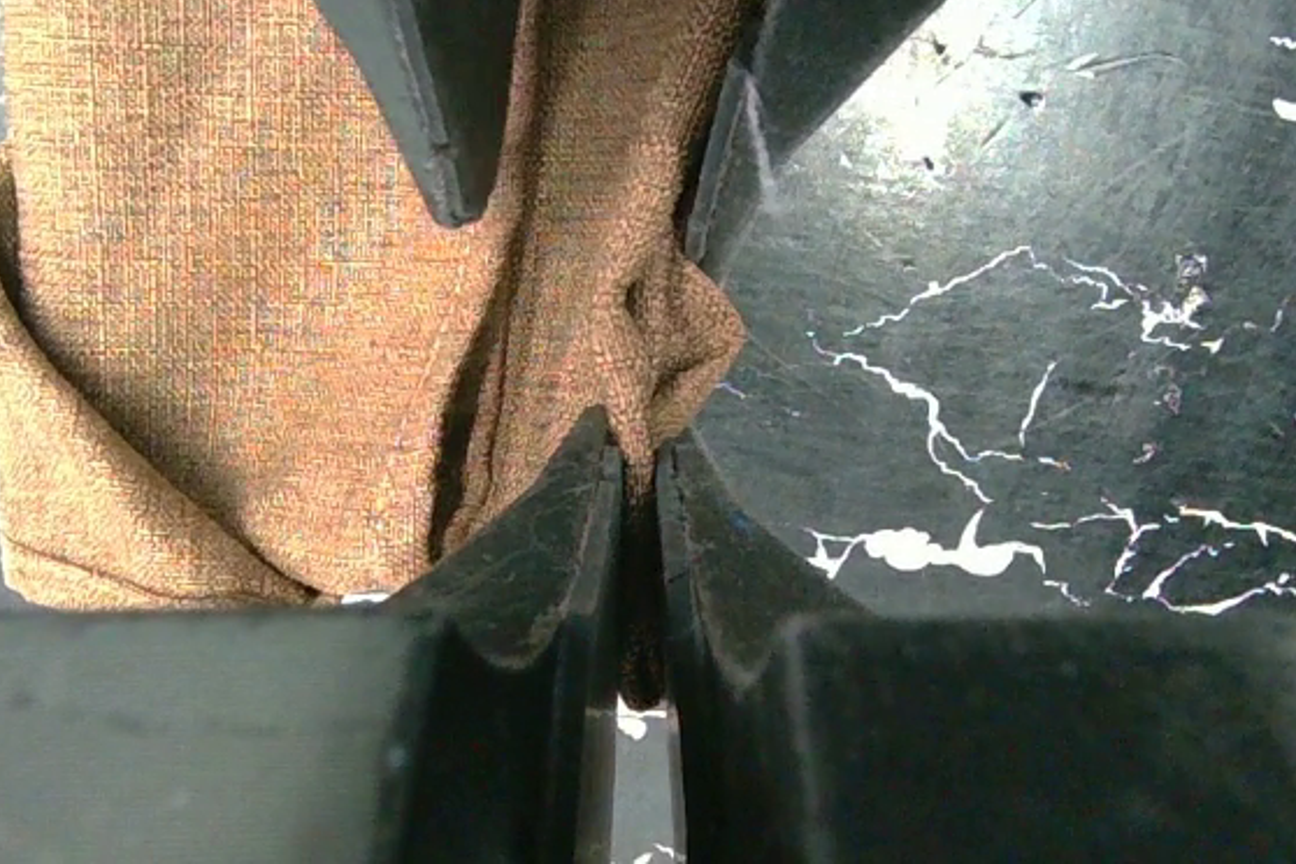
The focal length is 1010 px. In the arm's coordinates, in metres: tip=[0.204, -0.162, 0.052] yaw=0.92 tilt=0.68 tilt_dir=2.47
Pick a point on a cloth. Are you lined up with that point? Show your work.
Cloth: at (293, 375)
Going straight down, the gripper lands at: (639, 369)
Offset right in the picture ~ -0.060 m
Offset up in the picture ~ 0.002 m
Picture right, in the arm's axes = (cos(yaw), sin(yaw)) = (cos(0.92), sin(0.92)) = (0.606, 0.796)
Picture up, in the arm's axes = (-sin(yaw), cos(yaw)) = (-0.796, 0.606)
Move = offset right * picture right + offset up * picture up = -0.060 * (0.606, 0.796) + 0.002 * (-0.796, 0.606) = (-0.038, -0.047) m
Target = tip + move = (0.204, -0.162) + (-0.038, -0.047) = (0.166, -0.209) m
Distance to move = sqrt((-0.038)**2 + (-0.047)**2) = 0.060 m
Lined up (within 0.02 m)? 0.060 >= 0.02, so no
